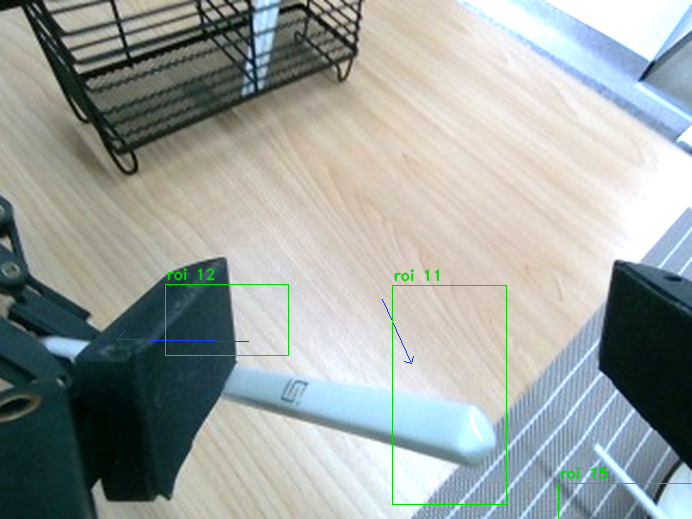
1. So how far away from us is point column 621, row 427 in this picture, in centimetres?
25.5 cm
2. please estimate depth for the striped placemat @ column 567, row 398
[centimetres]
26.3 cm
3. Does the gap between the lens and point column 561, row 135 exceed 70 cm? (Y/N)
N
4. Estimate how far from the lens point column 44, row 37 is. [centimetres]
28.9 cm
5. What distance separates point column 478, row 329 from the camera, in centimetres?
28.3 cm
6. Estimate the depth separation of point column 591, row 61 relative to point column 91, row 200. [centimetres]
122.7 cm
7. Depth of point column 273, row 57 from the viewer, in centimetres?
40.7 cm
